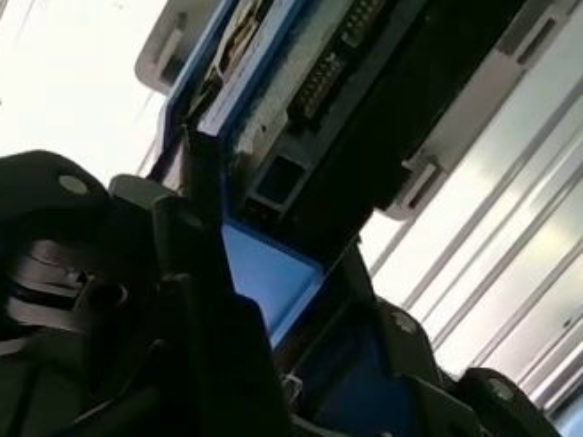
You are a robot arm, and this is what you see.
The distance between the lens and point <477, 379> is 123mm.
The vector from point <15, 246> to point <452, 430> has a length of 64mm.
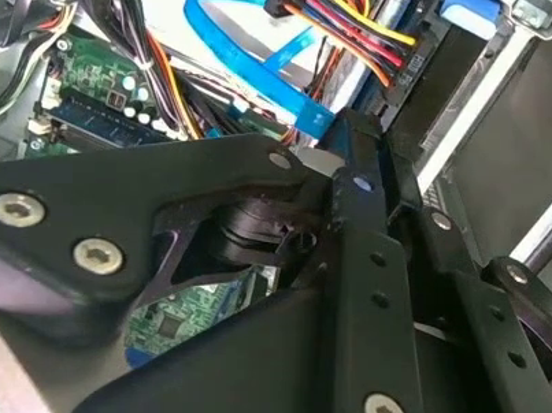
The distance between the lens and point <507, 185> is 249mm.
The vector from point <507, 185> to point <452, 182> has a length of 75mm.
